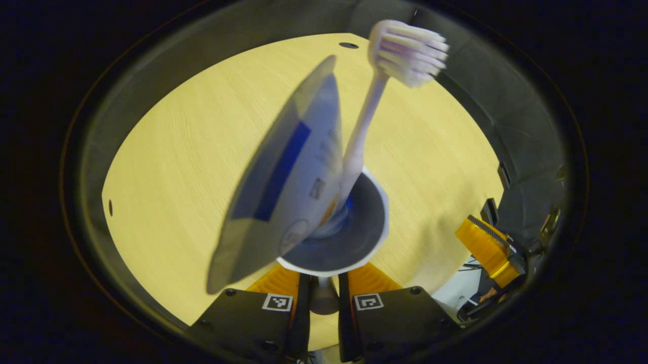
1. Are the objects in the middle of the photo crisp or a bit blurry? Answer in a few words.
A bit blurry
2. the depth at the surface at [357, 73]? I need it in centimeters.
28.0
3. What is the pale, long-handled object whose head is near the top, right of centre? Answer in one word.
Brush
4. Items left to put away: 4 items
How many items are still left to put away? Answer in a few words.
4 items
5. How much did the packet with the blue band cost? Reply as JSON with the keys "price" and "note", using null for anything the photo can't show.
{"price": null, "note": "The photo does not show what the packet cost."}
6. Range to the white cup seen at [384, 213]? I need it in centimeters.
10.1
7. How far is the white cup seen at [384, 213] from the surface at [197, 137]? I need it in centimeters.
32.9
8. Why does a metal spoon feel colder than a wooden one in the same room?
Metal conducts heat away from your hand faster than wood does.
